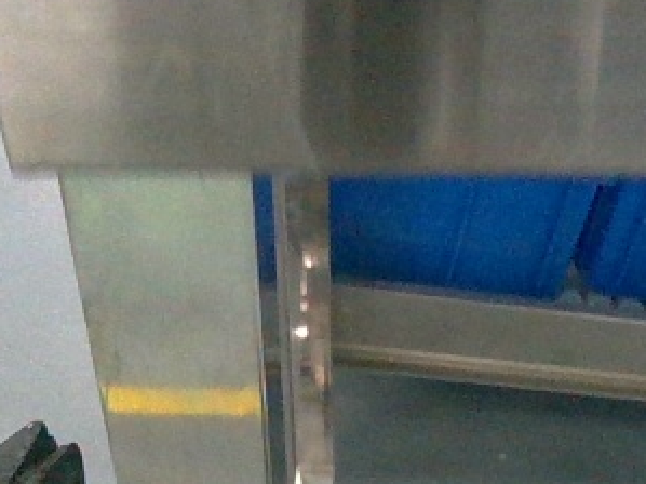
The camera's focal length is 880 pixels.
The 3D distance between pixel (115, 180) and pixel (150, 158) comes to 1.0 cm.
By my estimate, pixel (517, 271) is 94.0 cm from the camera.
In camera coordinates, pixel (150, 158) has a depth of 16.8 cm.
Looking at pixel (37, 444) and pixel (435, 223), what sits nearer the lens is pixel (37, 444).
Looking at pixel (63, 83) and pixel (424, 225), what sits nearer the lens is pixel (63, 83).
